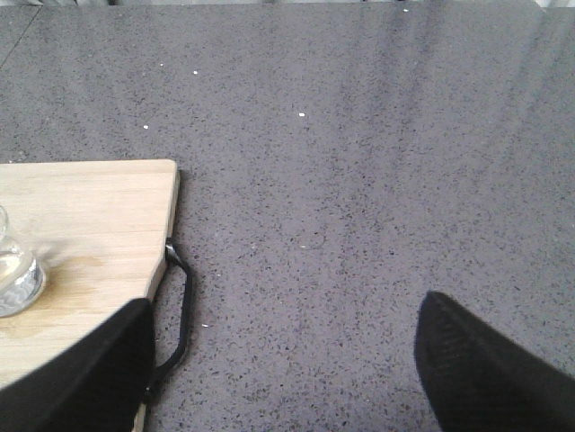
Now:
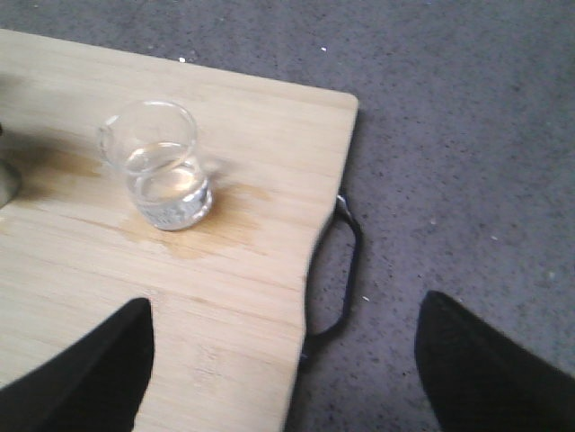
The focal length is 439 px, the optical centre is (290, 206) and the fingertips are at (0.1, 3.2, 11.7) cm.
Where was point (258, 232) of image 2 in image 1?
[93, 295]
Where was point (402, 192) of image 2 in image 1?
[226, 229]
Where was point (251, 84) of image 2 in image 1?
[76, 169]
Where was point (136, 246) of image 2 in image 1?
out of view
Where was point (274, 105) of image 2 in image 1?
[100, 183]
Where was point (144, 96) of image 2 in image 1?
out of view
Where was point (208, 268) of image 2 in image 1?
[48, 339]
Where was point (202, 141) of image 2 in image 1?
[32, 229]
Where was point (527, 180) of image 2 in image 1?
[323, 196]
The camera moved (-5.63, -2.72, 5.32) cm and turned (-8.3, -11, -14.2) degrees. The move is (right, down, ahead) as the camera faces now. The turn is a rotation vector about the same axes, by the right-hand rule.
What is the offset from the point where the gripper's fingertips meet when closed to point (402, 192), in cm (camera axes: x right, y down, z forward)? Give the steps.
Match in image 1: (226, 229)
Lens distortion: small
Corrected for the turn = (226, 229) rotated by (8.3, 11, 14.2) degrees = (314, 160)
Disparity in x = 314 - 402 = -88 px
Pixels from centre = 314 - 290 = 24 px
Depth = (focal length × move right - pixels from centre × move ahead) / disparity = (439 × (-5.63) - 24 × 5.32) / (-88) = (-2471.57 - 127.68) / (-88) = -2599.25 / (-88) = 29.5 cm
Right of the camera = (x - centre x) × depth / focal length = (402 - 290) × 29.5 / 439 = 7.5 cm
Down from the camera = (y - centre y) × depth / focal length = (192 - 206) × 29.5 / 439 = -0.9 cm
From the fingertips = (right, down, depth) - fingertips = (7.5, -0.9, 29.5) - (0.1, 3.2, 11.7) = (7.4, -4.1, 17.8) cm
Would closing now pinch that exact spot? no
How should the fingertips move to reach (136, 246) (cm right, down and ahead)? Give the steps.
Match in image 1: out of view, so can't triangulate
Depth ≈ 25.3 cm
Right of the camera = (x - centre x) × depth / focal length = (136 - 290) × 25.3 / 439 = -8.9 cm
Down from the camera = (y - centre y) × depth / focal length = (246 - 206) × 25.3 / 439 = 2.3 cm
From the fingertips = (right, down, depth) - fingertips = (-8.9, 2.3, 25.3) - (0.1, 3.2, 11.7) = (-9.0, -0.9, 13.6) cm
Would closing now pinch that exact spot? no
